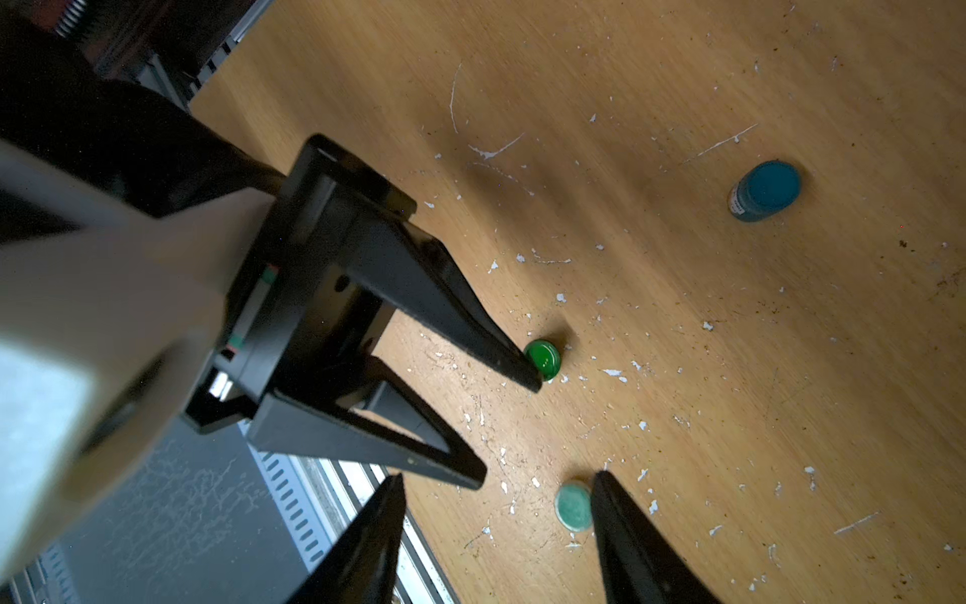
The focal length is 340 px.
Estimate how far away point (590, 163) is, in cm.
29.8
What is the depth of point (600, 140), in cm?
29.7
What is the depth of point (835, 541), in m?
0.244
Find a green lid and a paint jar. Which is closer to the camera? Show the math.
Green lid: pixel (541, 351), depth ≈ 27.8 cm
Paint jar: pixel (766, 192), depth ≈ 23.3 cm
Comparison: 23.3 < 27.8
Closer to the camera: paint jar
